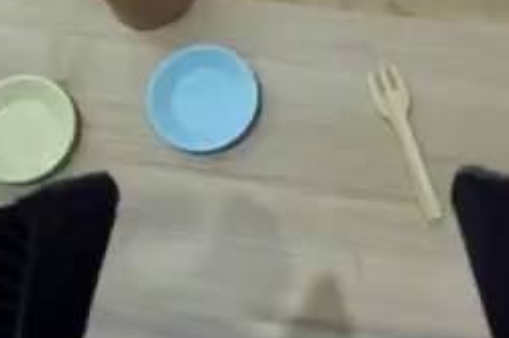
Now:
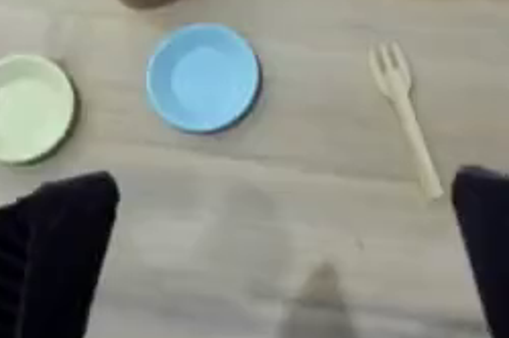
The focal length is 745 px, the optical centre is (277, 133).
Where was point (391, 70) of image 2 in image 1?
[390, 90]
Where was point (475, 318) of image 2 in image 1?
[475, 334]
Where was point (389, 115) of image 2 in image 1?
[389, 135]
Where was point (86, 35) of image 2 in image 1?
[87, 56]
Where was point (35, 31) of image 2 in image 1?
[37, 52]
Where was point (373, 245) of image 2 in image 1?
[373, 265]
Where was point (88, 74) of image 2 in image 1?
[90, 94]
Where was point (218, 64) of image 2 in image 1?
[218, 84]
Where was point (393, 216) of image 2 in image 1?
[393, 236]
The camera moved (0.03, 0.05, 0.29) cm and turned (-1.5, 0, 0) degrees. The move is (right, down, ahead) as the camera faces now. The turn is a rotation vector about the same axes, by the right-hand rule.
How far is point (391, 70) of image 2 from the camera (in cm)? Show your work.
Match in image 1: (390, 90)
Lens distortion: small
With the camera's turn undone = (390, 90) rotated by (1.5, 0, 0) degrees = (390, 70)
Disparity in x = 390 − 391 = -1 px, too small to triangulate
Depth ≈ 51.2 cm
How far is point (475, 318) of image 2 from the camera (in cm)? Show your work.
Match in image 1: (475, 334)
Lens distortion: small
With the camera's turn undone = (475, 334) rotated by (1.5, 0, 0) degrees = (474, 313)
Disparity in y = 313 − 318 = -5 px, too small to triangulate
Depth ≈ 47.1 cm
